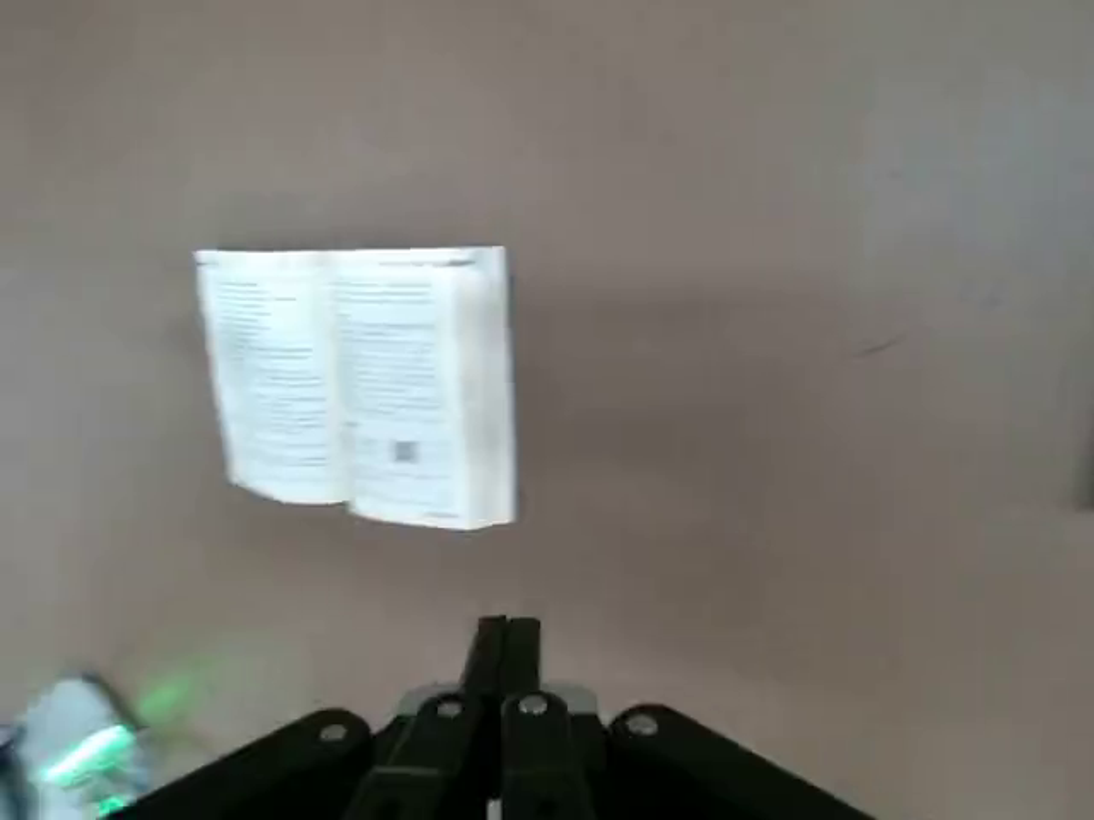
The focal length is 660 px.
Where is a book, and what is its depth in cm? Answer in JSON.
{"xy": [359, 363], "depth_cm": 57.4}
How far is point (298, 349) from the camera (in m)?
0.598
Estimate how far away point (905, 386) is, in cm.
43.8
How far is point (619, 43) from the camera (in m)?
0.455
